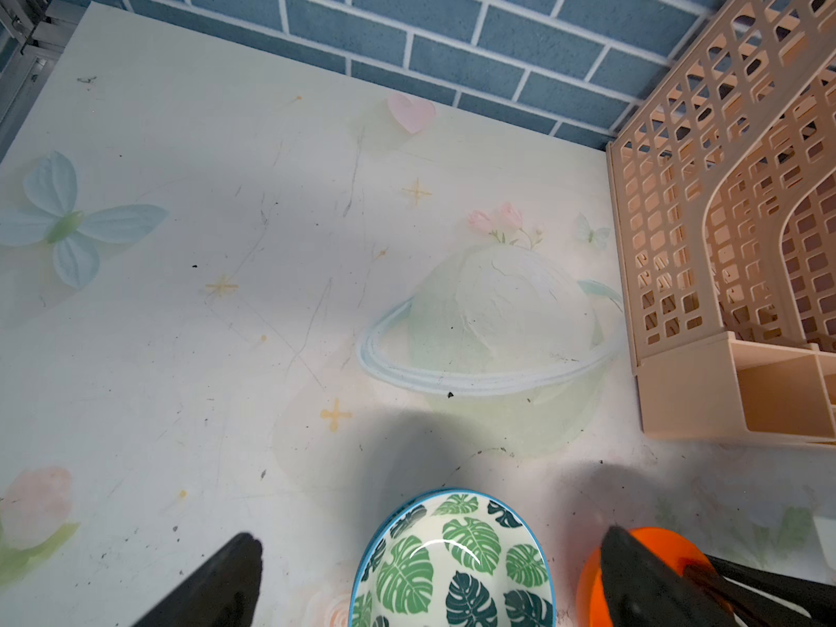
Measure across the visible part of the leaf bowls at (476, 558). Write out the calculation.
Real size ≈ 11.3 cm
Endpoints: (361, 558), (545, 558)
Apparent size = 545 - 361 = 184 px
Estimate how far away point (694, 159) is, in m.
0.31
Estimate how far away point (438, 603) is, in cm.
23.6
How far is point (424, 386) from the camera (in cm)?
29.8
